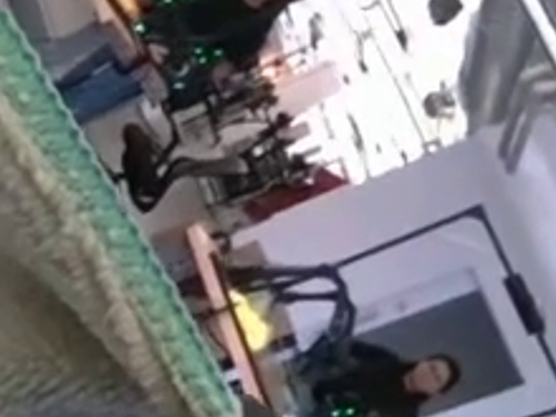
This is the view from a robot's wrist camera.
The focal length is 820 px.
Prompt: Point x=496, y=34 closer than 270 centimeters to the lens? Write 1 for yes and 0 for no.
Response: 0

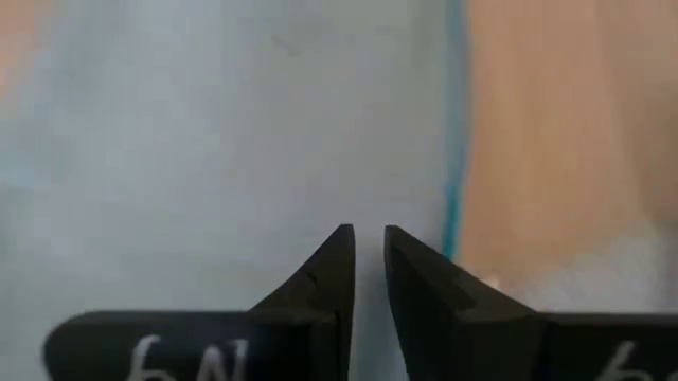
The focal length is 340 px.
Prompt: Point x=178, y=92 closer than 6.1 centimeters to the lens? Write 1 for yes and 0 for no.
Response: 0

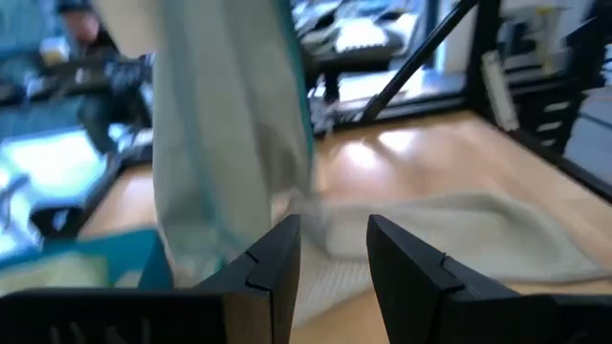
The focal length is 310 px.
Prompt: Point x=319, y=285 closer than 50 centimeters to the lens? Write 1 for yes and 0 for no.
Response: 1

